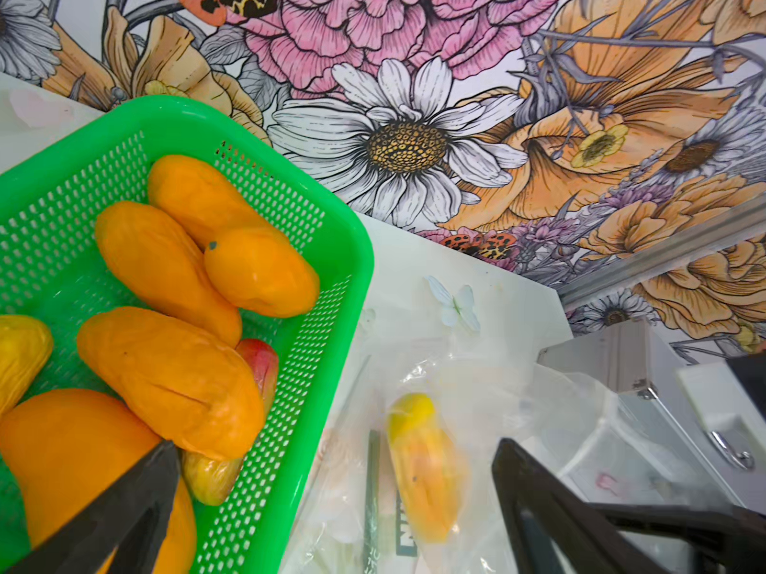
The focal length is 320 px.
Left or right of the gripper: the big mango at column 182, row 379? left
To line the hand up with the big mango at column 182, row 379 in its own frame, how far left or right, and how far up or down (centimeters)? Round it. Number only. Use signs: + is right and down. -10, 6
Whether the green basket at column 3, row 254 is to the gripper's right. no
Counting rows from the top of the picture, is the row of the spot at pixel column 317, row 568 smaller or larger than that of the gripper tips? larger
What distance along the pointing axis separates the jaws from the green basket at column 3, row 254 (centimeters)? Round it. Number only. 14
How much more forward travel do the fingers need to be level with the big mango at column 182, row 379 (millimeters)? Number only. 93
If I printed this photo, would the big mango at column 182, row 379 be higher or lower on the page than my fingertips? higher
